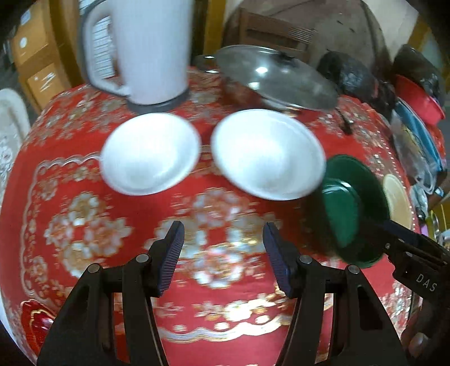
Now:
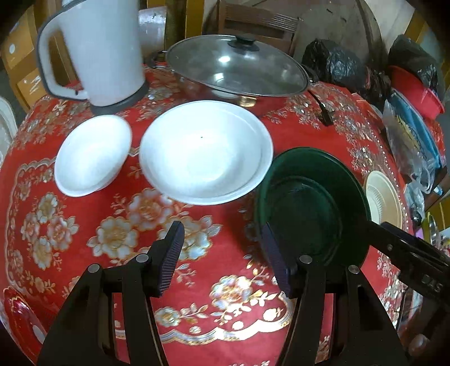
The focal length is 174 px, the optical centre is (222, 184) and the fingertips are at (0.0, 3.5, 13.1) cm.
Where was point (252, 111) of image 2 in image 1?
[300, 122]
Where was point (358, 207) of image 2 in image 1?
[380, 205]
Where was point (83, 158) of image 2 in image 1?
[138, 155]
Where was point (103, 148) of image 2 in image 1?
[160, 146]
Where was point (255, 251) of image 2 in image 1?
[310, 246]
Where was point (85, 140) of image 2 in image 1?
[137, 136]
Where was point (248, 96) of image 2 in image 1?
[293, 108]
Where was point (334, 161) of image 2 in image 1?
[362, 166]
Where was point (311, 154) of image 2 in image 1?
[346, 160]
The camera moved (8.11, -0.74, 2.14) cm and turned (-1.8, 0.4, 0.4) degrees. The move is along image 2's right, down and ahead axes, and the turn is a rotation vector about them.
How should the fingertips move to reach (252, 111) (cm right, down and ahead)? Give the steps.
Match in image 1: (300, 122)
Lens distortion: too large to triangulate
Estimated depth ≈ 25.5 cm
Right of the camera ≈ 4.7 cm
Down from the camera ≈ -11.4 cm
Offset = (right, down, depth) - fingertips = (4.7, -11.4, 25.5) - (0.0, 3.5, 13.1) = (4.7, -14.9, 12.4) cm
Between the fingers? no
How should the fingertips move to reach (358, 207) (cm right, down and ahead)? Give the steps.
Match in image 1: (380, 205)
Lens distortion: too large to triangulate
Estimated depth ≈ 19.1 cm
Right of the camera ≈ 19.3 cm
Down from the camera ≈ 3.3 cm
Offset = (right, down, depth) - fingertips = (19.3, 3.3, 19.1) - (0.0, 3.5, 13.1) = (19.3, -0.2, 6.0) cm
Between the fingers? no
